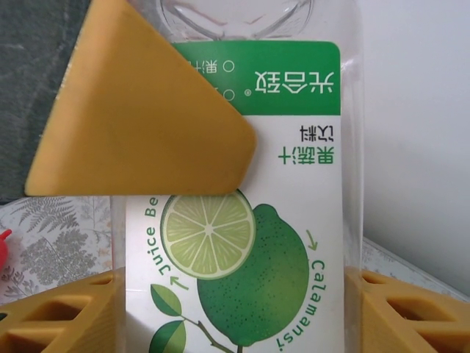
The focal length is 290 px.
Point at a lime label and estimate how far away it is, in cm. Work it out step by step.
Position in the image: (236, 272)
Opposite edges: (127, 198), (341, 196)
Size in pixels = sqrt((341 - 127)^2 + (198 - 196)^2) = 214 px
Real size: about 4.9 cm
Distance = focal length * real size / size in pixels = 290 * 4.9 / 214 = 6.6 cm
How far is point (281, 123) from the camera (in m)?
0.066
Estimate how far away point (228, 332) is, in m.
0.064
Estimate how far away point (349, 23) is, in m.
0.472
